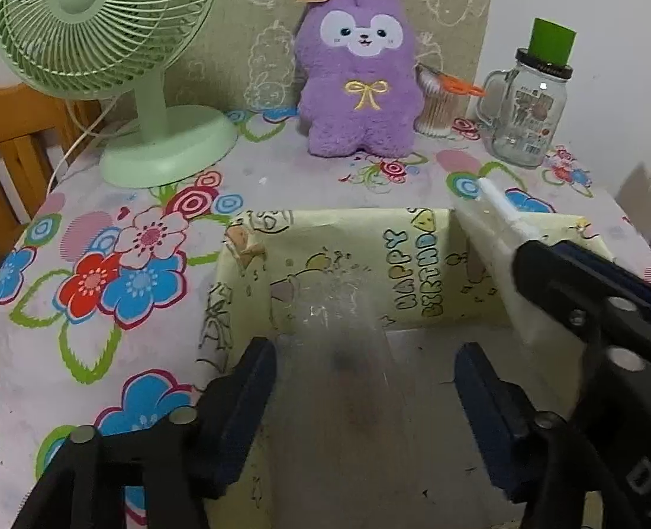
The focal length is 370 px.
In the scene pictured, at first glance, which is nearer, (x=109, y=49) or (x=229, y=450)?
(x=229, y=450)

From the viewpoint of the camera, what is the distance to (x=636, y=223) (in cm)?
67.2

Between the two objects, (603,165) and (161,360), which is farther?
(603,165)

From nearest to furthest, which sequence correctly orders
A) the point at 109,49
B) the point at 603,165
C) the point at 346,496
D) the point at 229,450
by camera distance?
the point at 229,450 < the point at 346,496 < the point at 109,49 < the point at 603,165

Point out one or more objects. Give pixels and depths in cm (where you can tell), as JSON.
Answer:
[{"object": "yellow cartoon-print box", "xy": [405, 245], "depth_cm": 17.2}, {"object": "clear plastic packet", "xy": [335, 370]}]

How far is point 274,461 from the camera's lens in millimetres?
168

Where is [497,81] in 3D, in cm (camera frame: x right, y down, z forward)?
(20.6, -22.4, 36.8)

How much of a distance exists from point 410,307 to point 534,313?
94 millimetres

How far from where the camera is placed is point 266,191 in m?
0.34

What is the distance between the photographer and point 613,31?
0.36m

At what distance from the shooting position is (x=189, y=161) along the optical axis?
0.35 metres

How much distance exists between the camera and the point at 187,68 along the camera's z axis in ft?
1.38

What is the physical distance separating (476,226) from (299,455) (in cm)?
14.2

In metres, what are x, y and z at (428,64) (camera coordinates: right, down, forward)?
(0.138, -0.277, 0.435)

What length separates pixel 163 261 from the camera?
0.27 metres

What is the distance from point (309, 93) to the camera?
0.35 m

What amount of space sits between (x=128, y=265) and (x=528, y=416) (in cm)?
28.8

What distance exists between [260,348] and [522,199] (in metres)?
0.35
